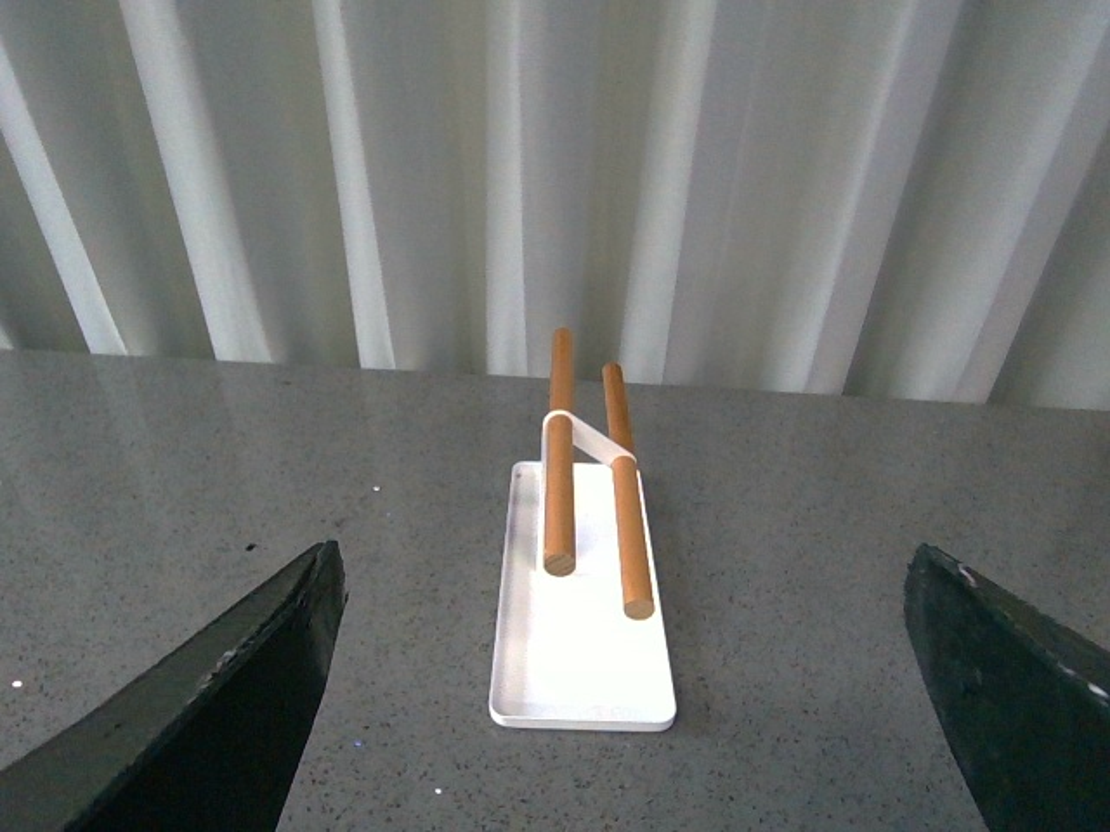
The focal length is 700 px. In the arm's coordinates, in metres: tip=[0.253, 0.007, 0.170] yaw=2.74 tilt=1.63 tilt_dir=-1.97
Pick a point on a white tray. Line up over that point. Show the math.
White tray: at (580, 666)
Where the gripper would land: below the image
Error right in the image ≈ 0.014 m
Error up in the image ≈ 0.228 m
Image right, in the arm's axes = (cos(yaw), sin(yaw)) = (cos(2.74), sin(2.74)) = (-0.920, 0.391)
Image up, in the arm's axes = (-sin(yaw), cos(yaw)) = (-0.391, -0.920)
Move = error right × image right + error up × image up = 0.014 × (-0.920, 0.391) + 0.228 × (-0.391, -0.920) = (-0.102, -0.204) m
Target = tip + move = (0.253, 0.007) + (-0.102, -0.204) = (0.151, -0.197) m
Distance to move = √((-0.102)² + (-0.204)²) = 0.228 m
Already lined up (within 0.02 m)? 0.228 ≥ 0.02, so no
